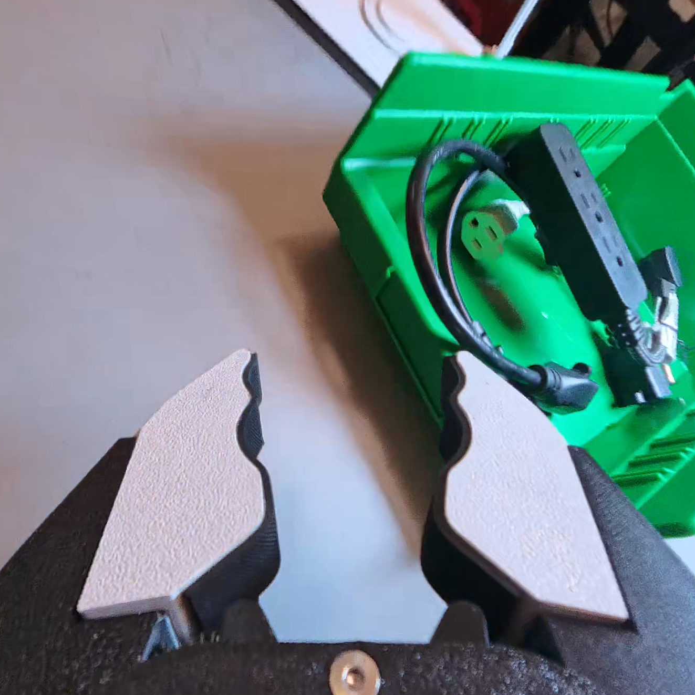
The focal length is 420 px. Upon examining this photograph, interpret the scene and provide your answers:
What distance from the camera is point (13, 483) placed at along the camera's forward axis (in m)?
0.153

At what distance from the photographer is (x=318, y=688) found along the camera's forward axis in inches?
1.79

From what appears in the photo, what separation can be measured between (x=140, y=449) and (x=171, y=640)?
39mm

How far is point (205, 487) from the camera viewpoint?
78 mm

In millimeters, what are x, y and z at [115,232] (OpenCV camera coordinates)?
(-111, -53, 212)

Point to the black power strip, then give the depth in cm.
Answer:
[590, 218], 24.3 cm

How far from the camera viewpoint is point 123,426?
0.574ft

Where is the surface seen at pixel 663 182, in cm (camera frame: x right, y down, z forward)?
(24.9, -12.6, 34.1)

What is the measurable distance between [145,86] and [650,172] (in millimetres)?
369

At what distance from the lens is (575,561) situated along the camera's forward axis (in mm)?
63

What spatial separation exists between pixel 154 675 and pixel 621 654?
2.32 inches

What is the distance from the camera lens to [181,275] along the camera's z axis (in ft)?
0.706

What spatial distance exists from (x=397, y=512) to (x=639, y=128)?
1.148 feet

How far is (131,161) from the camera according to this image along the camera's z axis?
23.3 cm

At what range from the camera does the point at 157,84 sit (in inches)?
10.35
